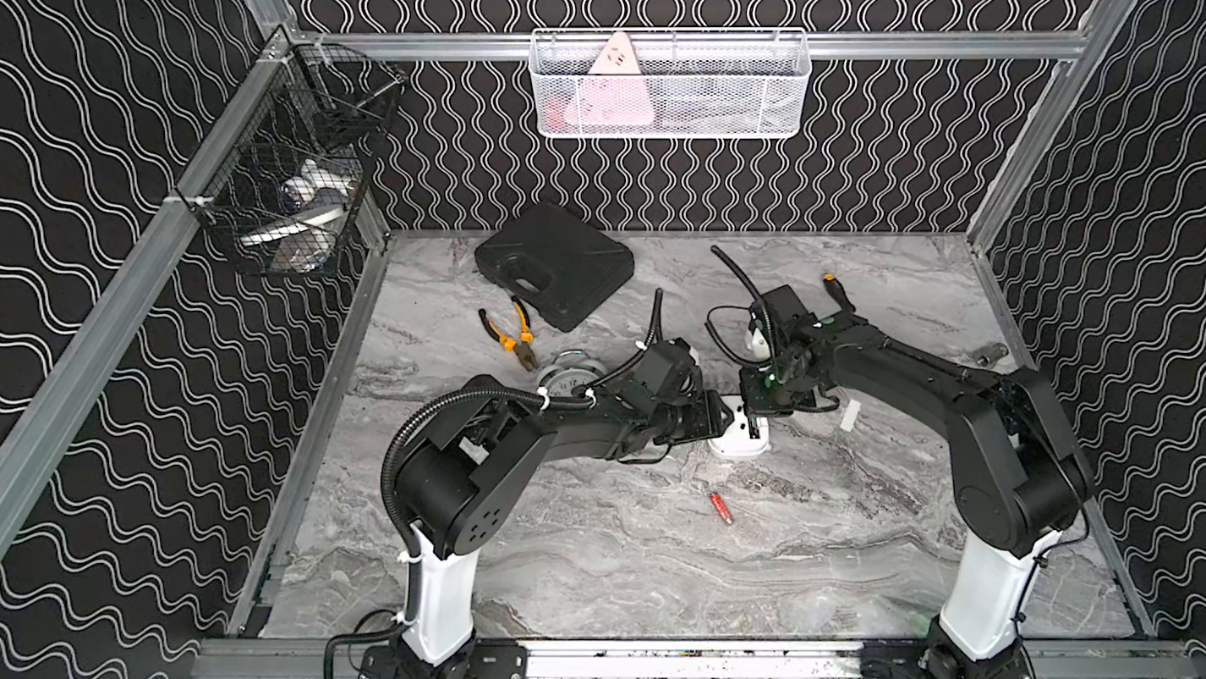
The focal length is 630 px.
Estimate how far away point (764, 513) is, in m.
0.89
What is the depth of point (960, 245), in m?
1.23
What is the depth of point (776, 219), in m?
1.25
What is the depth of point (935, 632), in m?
0.68
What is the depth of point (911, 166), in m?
1.15
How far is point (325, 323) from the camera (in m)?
1.08
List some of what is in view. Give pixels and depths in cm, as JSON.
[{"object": "yellow handled pliers", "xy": [523, 349], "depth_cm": 105.5}]
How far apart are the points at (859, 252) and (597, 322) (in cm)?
52.3
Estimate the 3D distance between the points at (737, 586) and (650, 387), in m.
0.30
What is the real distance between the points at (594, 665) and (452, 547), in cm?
38.7
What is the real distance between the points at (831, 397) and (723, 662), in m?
0.35
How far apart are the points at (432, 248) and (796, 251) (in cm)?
70.0
